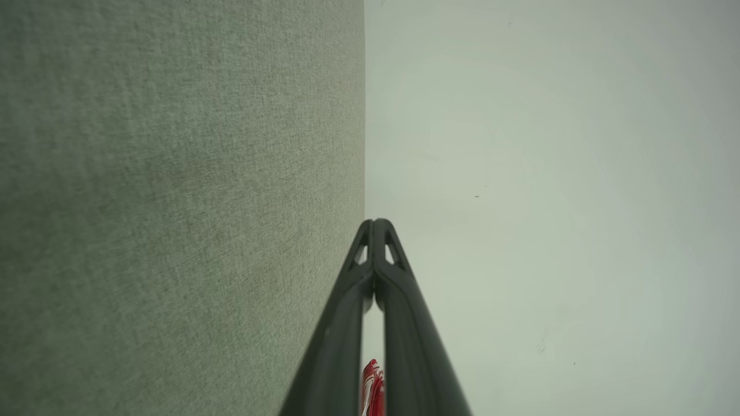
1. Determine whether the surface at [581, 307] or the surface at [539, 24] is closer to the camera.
Should be the surface at [539, 24].
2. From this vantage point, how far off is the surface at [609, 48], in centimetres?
32.7 centimeters or so.
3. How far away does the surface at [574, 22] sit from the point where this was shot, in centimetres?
I'd say 33.7 centimeters.
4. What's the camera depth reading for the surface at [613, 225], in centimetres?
I'd estimate 35.5 centimeters.
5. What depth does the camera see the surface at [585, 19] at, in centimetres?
About 33.9 centimeters from the camera.
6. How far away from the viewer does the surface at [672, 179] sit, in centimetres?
Roughly 34.9 centimeters from the viewpoint.
